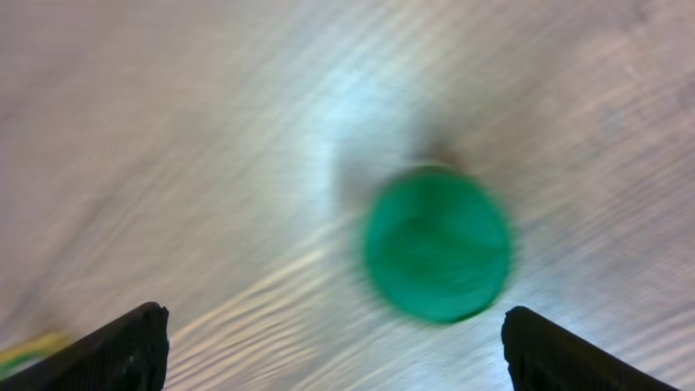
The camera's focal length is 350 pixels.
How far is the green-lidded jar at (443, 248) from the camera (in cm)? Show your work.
Actual size ≈ 6.4 cm
Endpoints: (372, 210), (504, 280)
Size in pixels = sqrt((504 - 372)^2 + (280 - 210)^2) = 149 px
Distance = focal length * actual size / size in pixels = 350 * 6.4 / 149 = 15.0 cm
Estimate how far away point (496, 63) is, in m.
0.204
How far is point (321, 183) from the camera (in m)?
0.232
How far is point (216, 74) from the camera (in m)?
0.232
